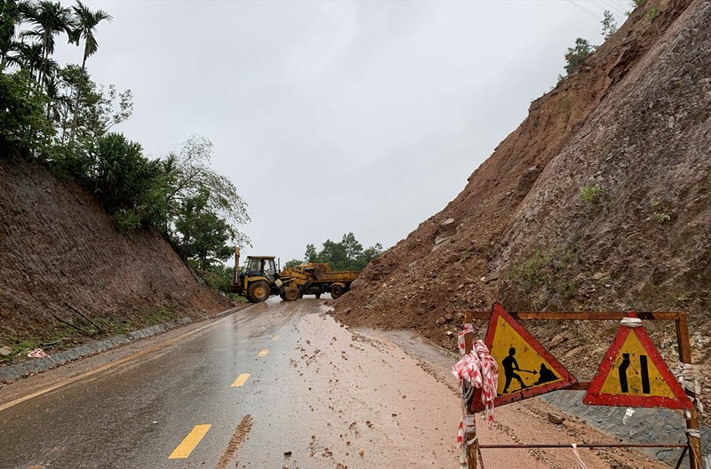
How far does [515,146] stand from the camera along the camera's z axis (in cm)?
1820

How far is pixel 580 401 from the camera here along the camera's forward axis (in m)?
4.60

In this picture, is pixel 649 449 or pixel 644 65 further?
pixel 644 65

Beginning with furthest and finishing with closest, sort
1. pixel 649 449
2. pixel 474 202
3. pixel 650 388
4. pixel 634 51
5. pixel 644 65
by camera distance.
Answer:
pixel 474 202
pixel 634 51
pixel 644 65
pixel 649 449
pixel 650 388

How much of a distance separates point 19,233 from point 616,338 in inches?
545

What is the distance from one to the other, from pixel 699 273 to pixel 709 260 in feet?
0.65

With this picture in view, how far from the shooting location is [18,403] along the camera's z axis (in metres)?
5.09

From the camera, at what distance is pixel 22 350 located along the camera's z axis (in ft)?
25.4

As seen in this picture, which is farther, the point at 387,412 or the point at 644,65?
the point at 644,65

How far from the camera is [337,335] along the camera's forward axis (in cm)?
1095

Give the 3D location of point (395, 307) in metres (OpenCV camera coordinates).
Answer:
(1.32, 2.46, 13.07)

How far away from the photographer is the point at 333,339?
10.1 metres

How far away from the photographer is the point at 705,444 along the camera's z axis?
334 centimetres

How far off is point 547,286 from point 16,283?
1192 centimetres

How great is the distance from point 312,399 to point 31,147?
13920 mm

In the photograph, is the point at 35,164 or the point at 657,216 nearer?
the point at 657,216

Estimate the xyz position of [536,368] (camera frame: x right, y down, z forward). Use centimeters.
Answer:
(122, 90, 263)

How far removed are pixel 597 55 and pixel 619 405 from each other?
1935 cm

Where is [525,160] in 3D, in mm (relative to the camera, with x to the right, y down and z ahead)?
(7067, -3081, 16203)

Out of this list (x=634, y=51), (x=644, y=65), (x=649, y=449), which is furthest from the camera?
(x=634, y=51)

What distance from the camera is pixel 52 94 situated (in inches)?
809

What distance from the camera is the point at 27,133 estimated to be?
41.0ft

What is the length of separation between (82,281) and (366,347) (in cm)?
928
